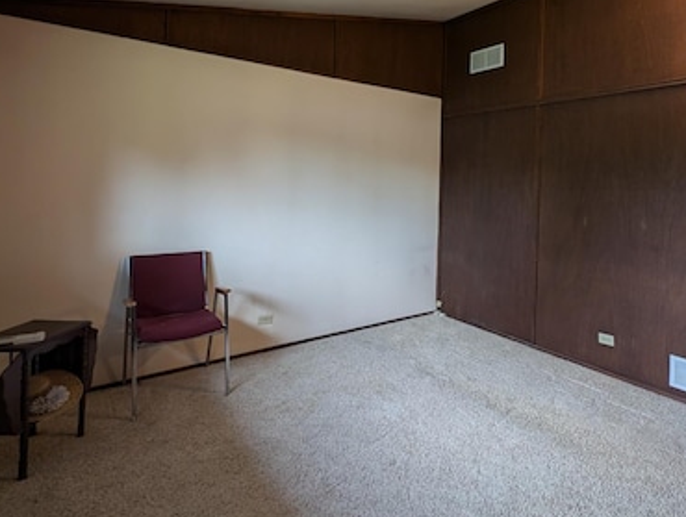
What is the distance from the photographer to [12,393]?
8.93 feet

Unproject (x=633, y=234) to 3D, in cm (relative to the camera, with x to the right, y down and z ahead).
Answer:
(189, -15, 322)

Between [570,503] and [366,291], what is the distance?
2740 mm

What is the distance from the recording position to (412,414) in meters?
3.18

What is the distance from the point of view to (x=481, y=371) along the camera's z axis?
148 inches

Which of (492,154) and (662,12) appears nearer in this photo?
(662,12)

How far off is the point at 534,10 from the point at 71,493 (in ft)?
13.3

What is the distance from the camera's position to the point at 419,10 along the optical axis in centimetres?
427

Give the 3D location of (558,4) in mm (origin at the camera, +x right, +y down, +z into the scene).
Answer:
(1596, -1883, 3549)

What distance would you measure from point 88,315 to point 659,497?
132 inches

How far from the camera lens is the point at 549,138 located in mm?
3776

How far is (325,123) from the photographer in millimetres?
4368

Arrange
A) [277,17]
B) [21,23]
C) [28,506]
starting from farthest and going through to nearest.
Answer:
[277,17], [21,23], [28,506]

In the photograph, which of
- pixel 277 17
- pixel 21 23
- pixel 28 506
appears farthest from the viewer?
pixel 277 17

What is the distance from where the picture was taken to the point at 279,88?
4.15 m

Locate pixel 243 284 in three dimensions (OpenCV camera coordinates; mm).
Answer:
(-700, 165, 4242)

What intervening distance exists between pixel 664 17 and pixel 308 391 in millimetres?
3231

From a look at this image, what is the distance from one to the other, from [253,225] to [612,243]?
2.61m

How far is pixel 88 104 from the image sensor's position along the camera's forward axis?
3585 millimetres

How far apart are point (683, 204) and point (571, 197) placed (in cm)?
84

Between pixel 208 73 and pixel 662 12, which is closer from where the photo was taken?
pixel 662 12

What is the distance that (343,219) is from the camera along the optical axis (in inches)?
180
